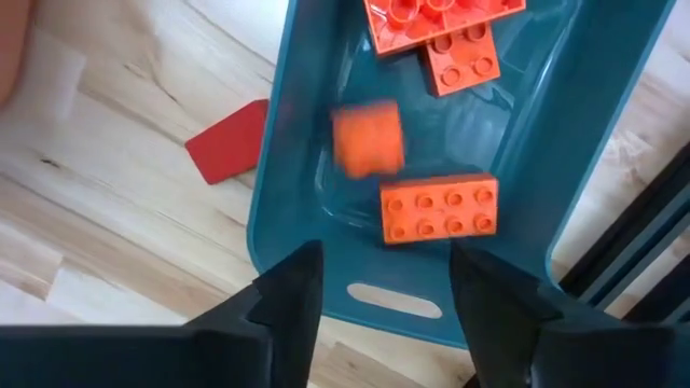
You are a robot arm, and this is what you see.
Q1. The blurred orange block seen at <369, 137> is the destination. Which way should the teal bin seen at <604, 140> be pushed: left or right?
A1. left

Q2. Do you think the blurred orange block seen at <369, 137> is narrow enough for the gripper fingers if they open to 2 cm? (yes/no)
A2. no

